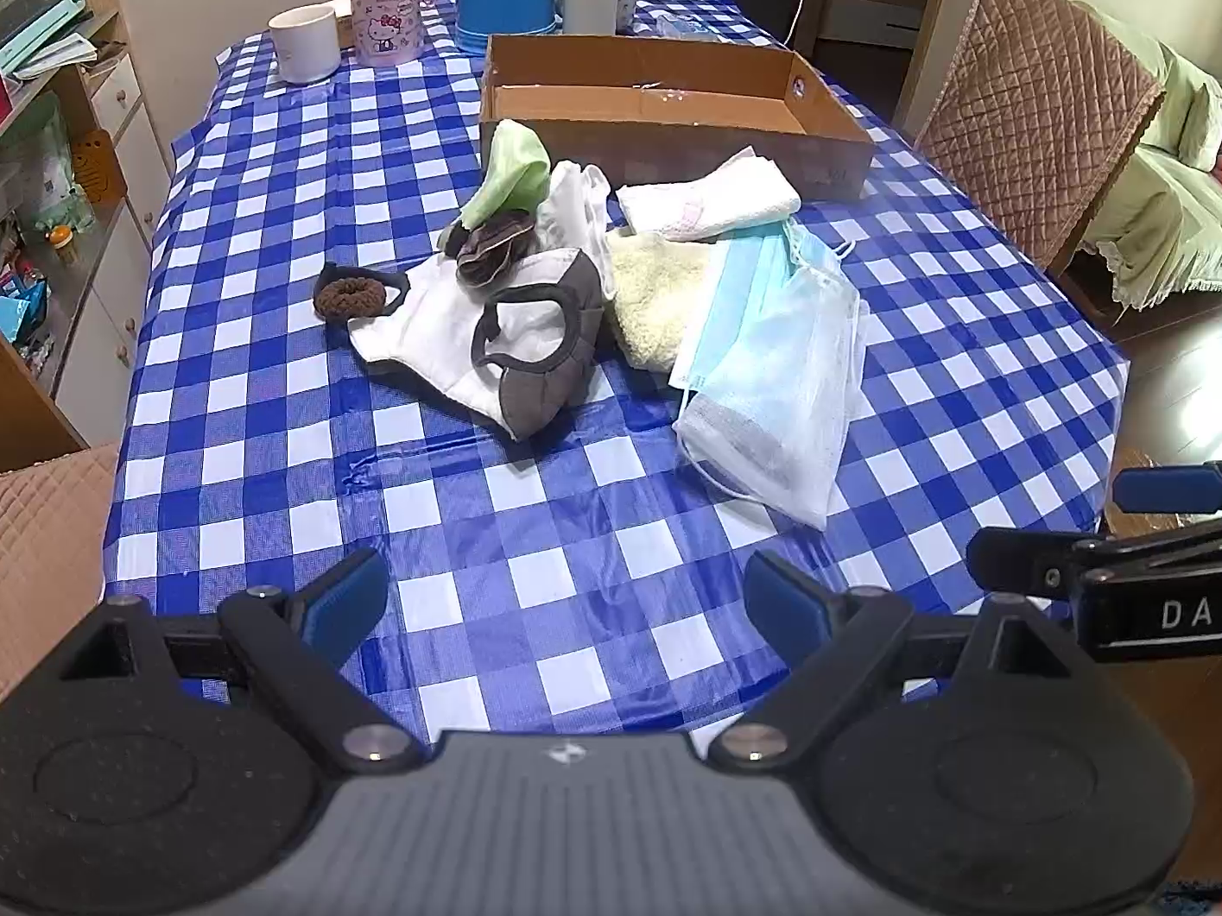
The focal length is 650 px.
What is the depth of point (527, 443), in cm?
35.7
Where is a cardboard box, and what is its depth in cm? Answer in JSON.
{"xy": [730, 100], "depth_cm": 64.0}
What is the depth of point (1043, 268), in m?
0.917
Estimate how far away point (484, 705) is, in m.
0.266
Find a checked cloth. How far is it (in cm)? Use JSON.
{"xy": [566, 571], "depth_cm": 31.0}
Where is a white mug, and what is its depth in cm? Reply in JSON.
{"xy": [303, 34], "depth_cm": 61.2}
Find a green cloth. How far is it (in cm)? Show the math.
Pixel: (519, 162)
Opposite edges: (485, 173), (544, 198)
Size in pixels = √((544 - 485)² + (198 - 173)²) = 64 px
True size ≈ 4.0 cm
Depth = focal length × true size / size in pixels = 650 × 4.0 / 64 = 40.6 cm
